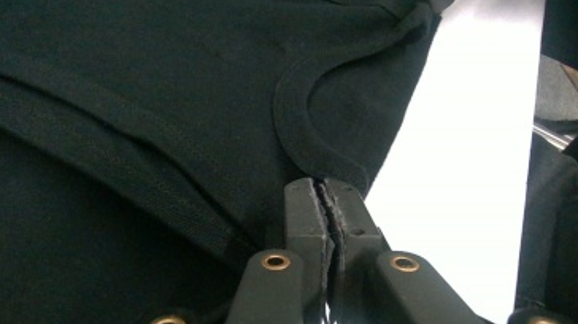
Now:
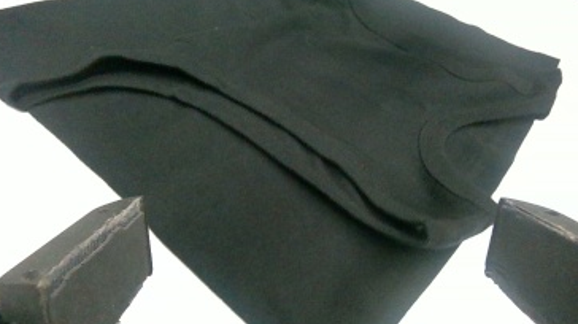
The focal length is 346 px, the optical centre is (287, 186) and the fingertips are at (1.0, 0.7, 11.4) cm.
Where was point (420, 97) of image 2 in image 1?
[277, 35]
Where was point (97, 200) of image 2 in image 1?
out of view
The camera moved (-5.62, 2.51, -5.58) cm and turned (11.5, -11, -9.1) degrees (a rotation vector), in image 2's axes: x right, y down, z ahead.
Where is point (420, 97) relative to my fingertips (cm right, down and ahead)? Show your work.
In image 1: (277, 35)
Lens distortion: small
Corrected for the turn = (277, 35) rotated by (-11.5, 11, 9.1) degrees = (360, 115)
Disparity in x = 360 - 420 = -60 px
Pixels from centre = 360 - 287 = 73 px
Depth = (focal length * move right - pixels from centre * move ahead) / disparity = (346 * (-5.62) - 73 * (-5.58)) / (-60) = (-1944.52 - (-407.34)) / (-60) = -1537.18 / (-60) = 25.6 cm
Right of the camera = (x - centre x) * depth / focal length = (420 - 287) * 25.6 / 346 = 9.8 cm
Down from the camera = (y - centre y) * depth / focal length = (97 - 186) * 25.6 / 346 = -6.6 cm
Offset = (right, down, depth) - fingertips = (9.8, -6.6, 25.6) - (1.0, 0.7, 11.4) = (8.8, -7.3, 14.2) cm
Would the fingertips close on that exact spot? no
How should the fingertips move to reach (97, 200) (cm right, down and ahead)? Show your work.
In image 1: out of view, so can't triangulate
Depth by eye ≈ 17.1 cm
Right of the camera = (x - centre x) * depth / focal length = (97 - 287) * 17.1 / 346 = -9.4 cm
Down from the camera = (y - centre y) * depth / focal length = (200 - 186) * 17.1 / 346 = 0.7 cm
Offset = (right, down, depth) - fingertips = (-9.4, 0.7, 17.1) - (1.0, 0.7, 11.4) = (-10.4, 0.0, 5.7) cm
Would the fingertips close on that exact spot? no
